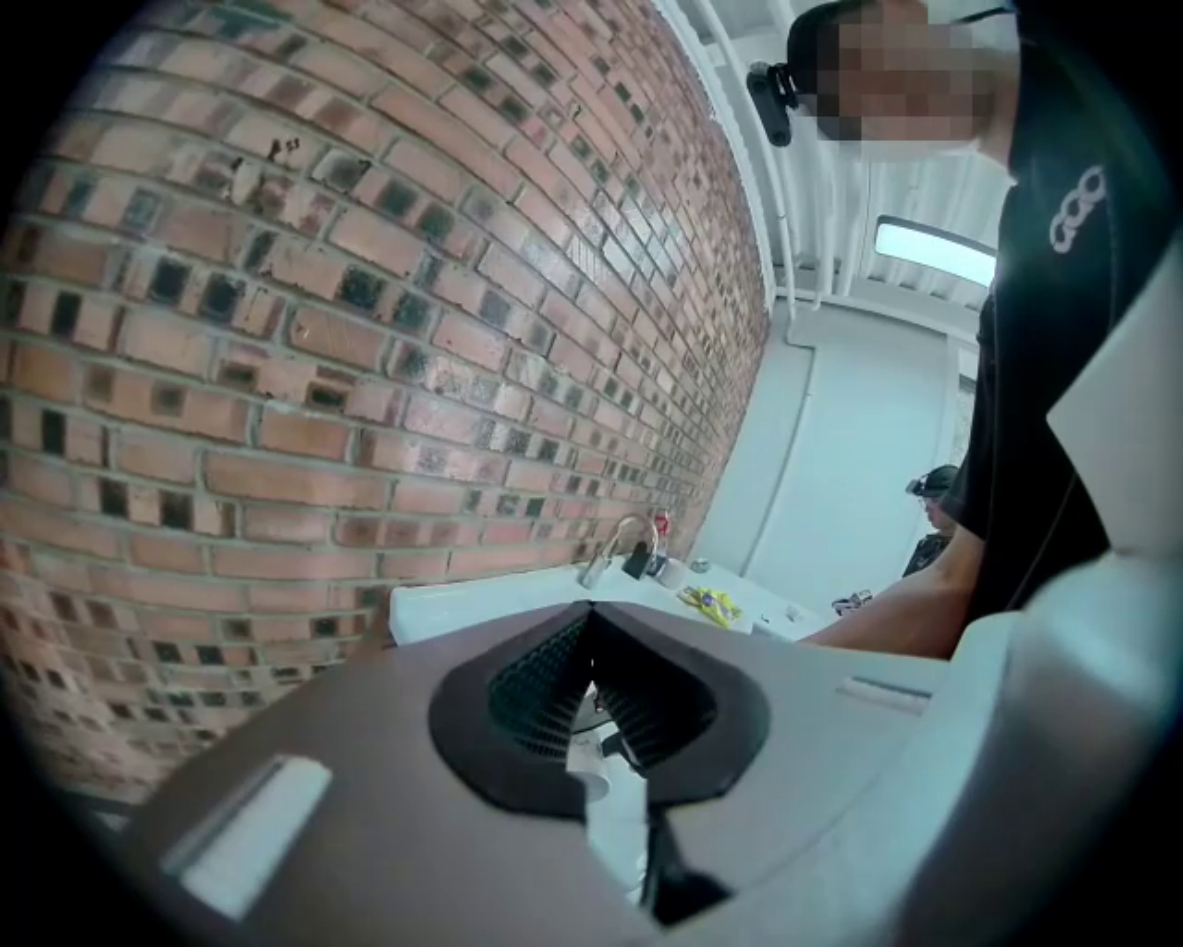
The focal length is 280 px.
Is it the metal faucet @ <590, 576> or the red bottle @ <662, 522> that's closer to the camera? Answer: The metal faucet.
